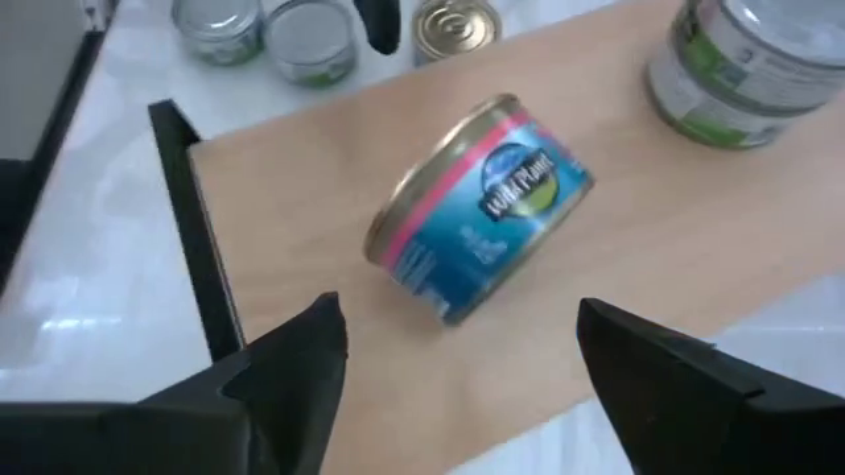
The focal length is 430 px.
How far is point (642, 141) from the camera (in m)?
0.234
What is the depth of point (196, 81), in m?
0.428
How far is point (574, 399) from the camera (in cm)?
18.1
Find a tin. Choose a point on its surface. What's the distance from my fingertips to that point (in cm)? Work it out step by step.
Where the fingertips would meet: pixel (471, 313), depth ≈ 10.9 cm
Tin: pixel (479, 202), depth ≈ 13.0 cm
Ahead = object depth - fingertip depth = 13.0 - 10.9 = 2.1 cm
Right of the fingertips ≈ 0.5 cm
Down from the fingertips ≈ -3.0 cm
Total distance = sqrt(ahead^2 + right^2 + down^2) = sqrt(2.1^2 + 0.5^2 + (-3.0)^2) = 3.7 cm
